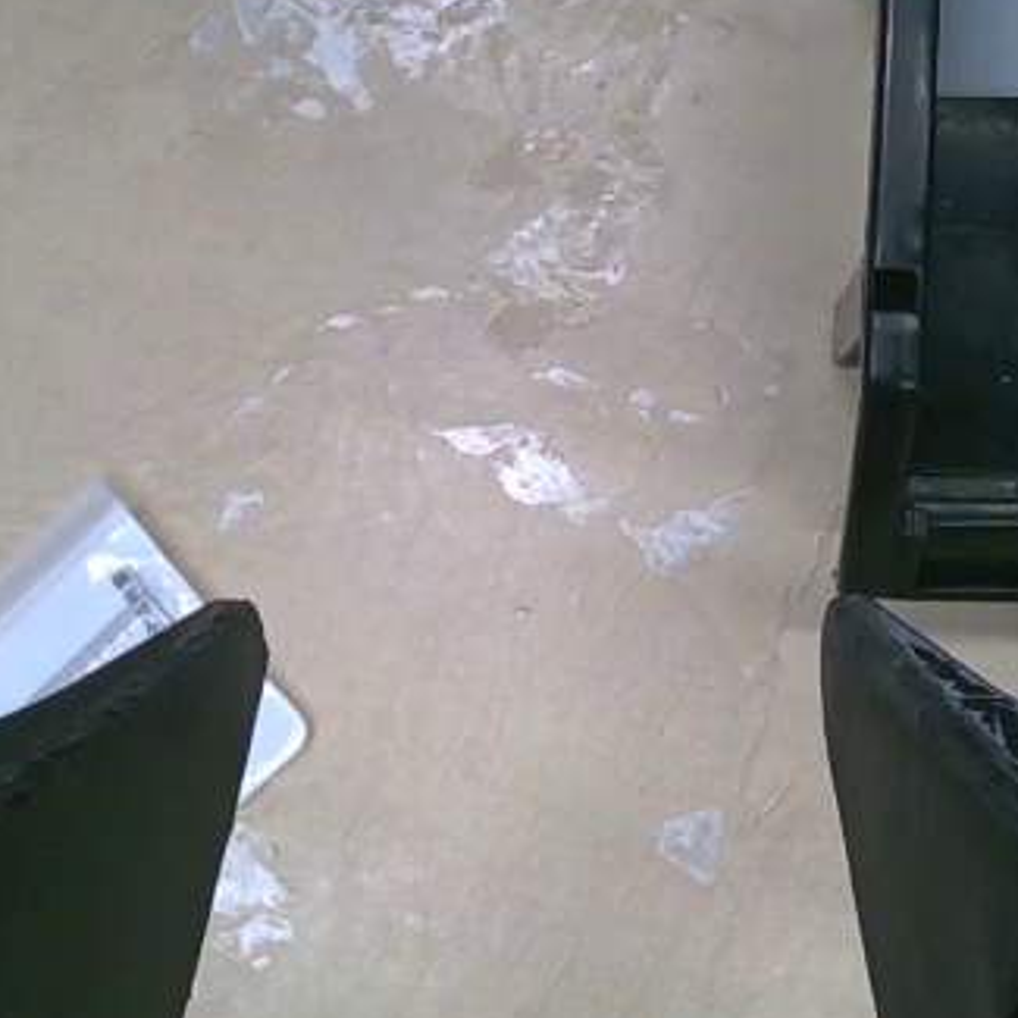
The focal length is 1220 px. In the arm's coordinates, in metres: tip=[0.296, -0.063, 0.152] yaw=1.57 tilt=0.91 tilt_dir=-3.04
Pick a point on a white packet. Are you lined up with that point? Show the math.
White packet: at (26, 656)
Spot straight below the gripper: (641, 572)
Offset right in the picture ~ -0.151 m
Offset up in the picture ~ -0.022 m
Picture right, in the arm's axes = (cos(yaw), sin(yaw)) = (cos(1.57), sin(1.57)) = (0.001, 1.000)
Picture up, in the arm's axes = (-sin(yaw), cos(yaw)) = (-1.000, 0.001)
Move = offset right * picture right + offset up * picture up = -0.151 * (0.001, 1.000) + (-0.022) * (-1.000, 0.001) = (0.022, -0.151) m
Goal = tip + move = (0.296, -0.063) + (0.022, -0.151) = (0.318, -0.214) m
Distance to move = sqrt(0.022**2 + (-0.151)**2) = 0.153 m
Lined up (within 0.02 m)? 0.153 >= 0.02, so no
